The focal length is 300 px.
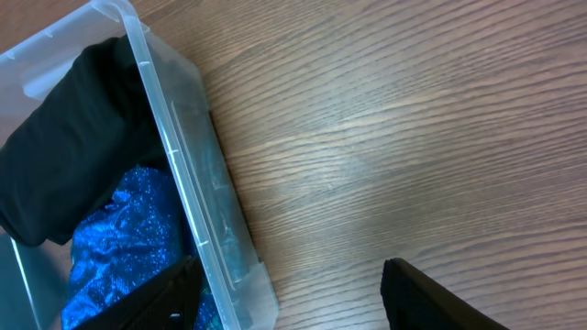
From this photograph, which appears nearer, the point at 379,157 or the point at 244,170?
the point at 379,157

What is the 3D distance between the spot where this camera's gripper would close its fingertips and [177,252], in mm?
219

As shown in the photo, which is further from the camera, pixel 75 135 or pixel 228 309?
pixel 75 135

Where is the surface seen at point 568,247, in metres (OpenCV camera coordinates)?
(0.278, 0.085, 0.296)

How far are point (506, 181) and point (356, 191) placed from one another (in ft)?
0.51

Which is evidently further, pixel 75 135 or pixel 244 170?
pixel 244 170

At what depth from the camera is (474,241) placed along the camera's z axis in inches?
12.45

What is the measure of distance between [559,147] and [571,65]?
80 mm

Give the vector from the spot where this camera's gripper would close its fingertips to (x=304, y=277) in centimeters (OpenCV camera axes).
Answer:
(1.7, 10.4, 26.8)

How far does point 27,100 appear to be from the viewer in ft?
1.17

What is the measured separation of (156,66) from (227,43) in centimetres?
13.6

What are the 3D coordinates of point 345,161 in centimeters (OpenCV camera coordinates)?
(6.3, -0.2, 34.6)

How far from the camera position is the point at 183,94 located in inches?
12.66

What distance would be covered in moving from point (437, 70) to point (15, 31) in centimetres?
61.2

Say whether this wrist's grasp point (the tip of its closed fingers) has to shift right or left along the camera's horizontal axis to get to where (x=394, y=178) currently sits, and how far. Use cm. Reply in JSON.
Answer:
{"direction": "right", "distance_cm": 11.7}

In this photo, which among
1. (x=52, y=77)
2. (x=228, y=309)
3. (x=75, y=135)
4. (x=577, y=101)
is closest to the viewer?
(x=228, y=309)

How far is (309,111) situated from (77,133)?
0.23 m

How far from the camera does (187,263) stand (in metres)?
0.09

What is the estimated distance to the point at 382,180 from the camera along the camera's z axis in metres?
0.34

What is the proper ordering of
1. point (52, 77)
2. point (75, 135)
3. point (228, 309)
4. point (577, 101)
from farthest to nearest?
point (52, 77), point (577, 101), point (75, 135), point (228, 309)

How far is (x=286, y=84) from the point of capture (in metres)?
0.36

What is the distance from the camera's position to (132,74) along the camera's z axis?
287 mm

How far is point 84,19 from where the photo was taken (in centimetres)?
27.1

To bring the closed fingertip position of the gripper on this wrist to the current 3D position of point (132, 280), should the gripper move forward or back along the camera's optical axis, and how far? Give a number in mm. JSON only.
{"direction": "forward", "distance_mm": 176}

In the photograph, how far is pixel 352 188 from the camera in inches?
13.61

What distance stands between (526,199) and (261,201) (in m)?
0.29

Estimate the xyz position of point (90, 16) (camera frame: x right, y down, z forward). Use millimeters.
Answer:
(-183, -134, 269)
